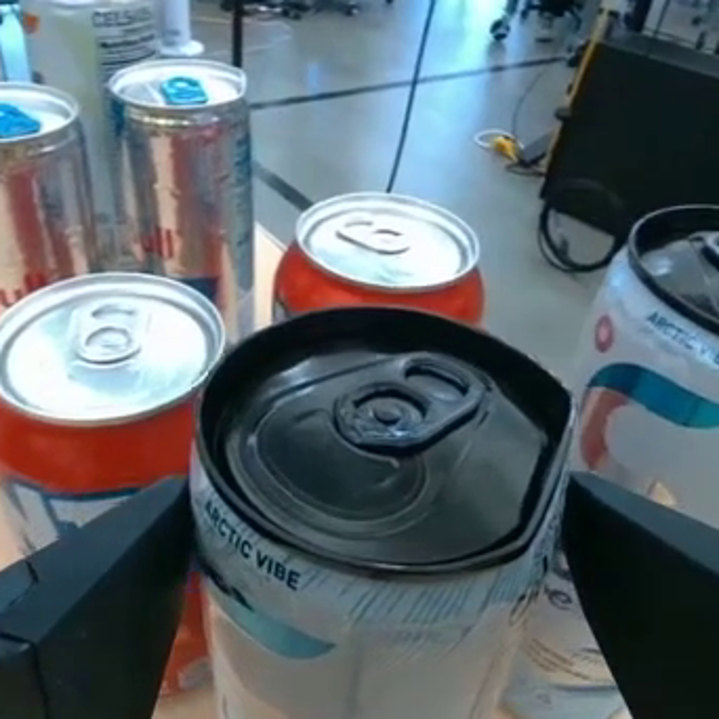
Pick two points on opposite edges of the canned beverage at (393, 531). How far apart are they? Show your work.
Real size: about 4.5 cm
Edge pixels: (196, 531), (549, 531)
Size in pixels = 549 - 196 = 353 px
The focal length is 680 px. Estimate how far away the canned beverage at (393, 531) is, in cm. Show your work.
Distance from the camera = focal length * real size / size in pixels = 680 * 4.5 / 353 = 8.7 cm
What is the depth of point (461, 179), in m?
2.60
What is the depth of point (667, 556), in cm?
7.9
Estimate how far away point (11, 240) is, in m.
0.24
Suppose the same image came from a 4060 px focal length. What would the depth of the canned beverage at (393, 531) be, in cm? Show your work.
Distance from the camera = focal length * real size / size in pixels = 4060 * 4.5 / 353 = 51.8 cm
